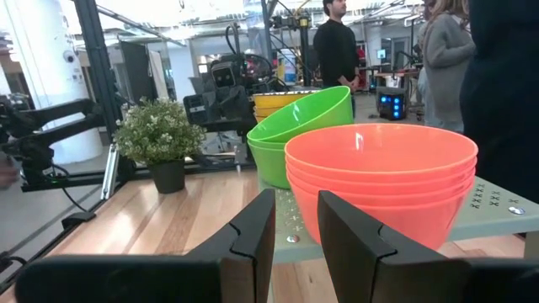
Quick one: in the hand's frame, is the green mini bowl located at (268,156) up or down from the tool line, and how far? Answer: 1.7 inches down.
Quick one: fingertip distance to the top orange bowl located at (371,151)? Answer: 5.9 inches.
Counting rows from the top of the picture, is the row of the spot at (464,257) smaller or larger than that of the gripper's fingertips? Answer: Larger.
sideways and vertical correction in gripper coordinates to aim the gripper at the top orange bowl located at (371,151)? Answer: 3.0 inches to the right and 1.0 inches down.
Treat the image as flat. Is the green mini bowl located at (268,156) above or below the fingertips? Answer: Above.
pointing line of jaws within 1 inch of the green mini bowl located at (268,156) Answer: No.
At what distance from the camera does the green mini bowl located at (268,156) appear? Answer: 10.7 inches.
